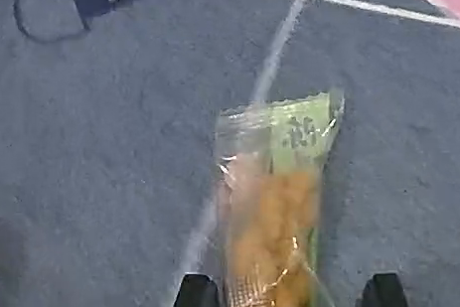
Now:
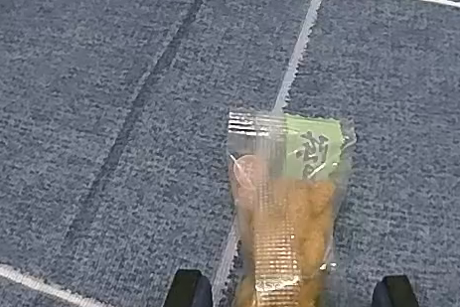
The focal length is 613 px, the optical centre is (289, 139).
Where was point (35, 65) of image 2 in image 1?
[440, 218]
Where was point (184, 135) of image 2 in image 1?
out of view
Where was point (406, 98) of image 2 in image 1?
out of view
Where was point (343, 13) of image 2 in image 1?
out of view
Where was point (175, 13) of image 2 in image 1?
out of view
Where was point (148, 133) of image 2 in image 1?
out of view
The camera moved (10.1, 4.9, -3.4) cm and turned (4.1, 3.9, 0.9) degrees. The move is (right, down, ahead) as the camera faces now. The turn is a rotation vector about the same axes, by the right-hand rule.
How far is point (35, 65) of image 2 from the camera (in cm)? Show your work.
Same point in image 1: (440, 218)
Lens distortion: too large to triangulate
Depth ≈ 17.0 cm
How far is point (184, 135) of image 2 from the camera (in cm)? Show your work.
Same point in image 1: out of view, so can't triangulate
Depth ≈ 15.6 cm
